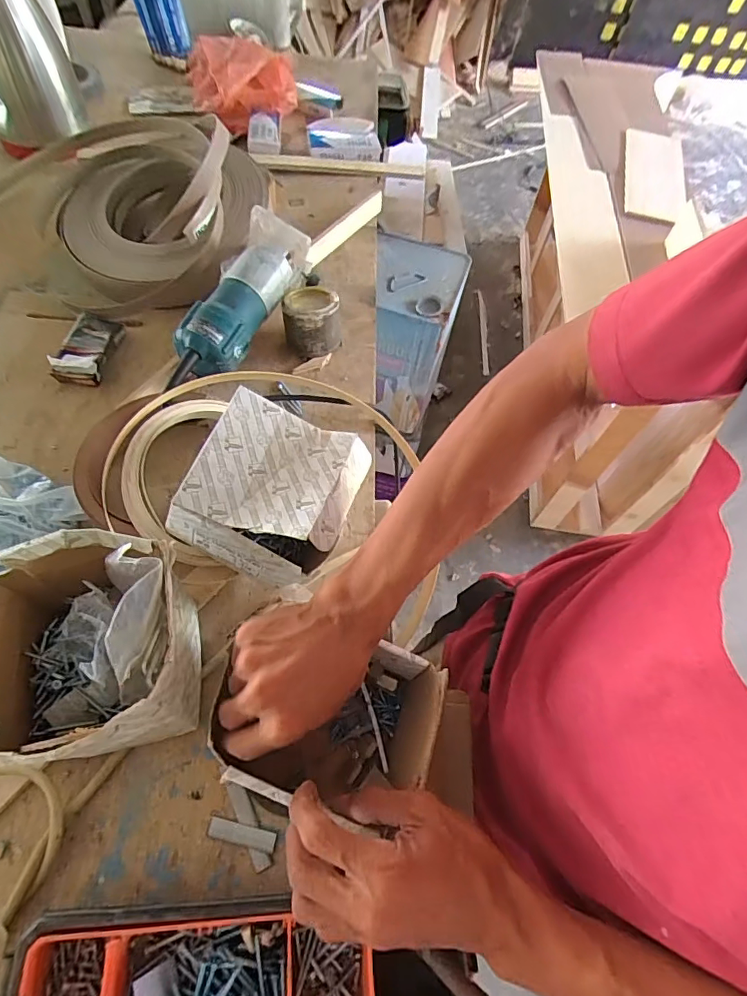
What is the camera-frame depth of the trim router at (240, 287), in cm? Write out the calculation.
Opposite edges: (277, 215), (167, 389)
Physical size across the line of sight ≈ 24.8 cm
Size in pixels = √((277 − 167)² + (389 − 215)²) = 206 px
Focal length ≈ 490 px
Depth = focal length × physical size / size in pixels = 490 × 24.8 / 206 = 59.0 cm
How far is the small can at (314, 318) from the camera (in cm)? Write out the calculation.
Opposite edges: (305, 285), (305, 361)
Physical size across the line of sight ≈ 10.2 cm
Size in pixels = 361 − 285 = 76 px
Depth = focal length × physical size / size in pixels = 490 × 10.2 / 76 = 65.8 cm
